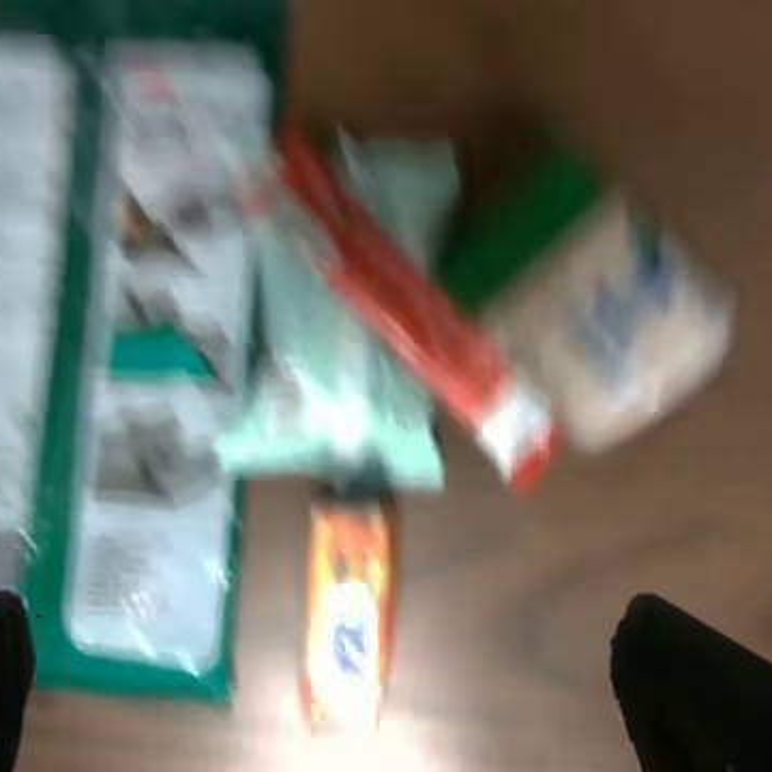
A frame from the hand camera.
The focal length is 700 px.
Does the green pack @ x=80, y=507 come before or after the image centre in a right-to-left scan?
a. before
b. after
b
If you scanned the image starting at its left edge, which would you reach last, the orange snack packet @ x=350, y=515 or the green pack @ x=80, y=507?
a. the orange snack packet
b. the green pack
a
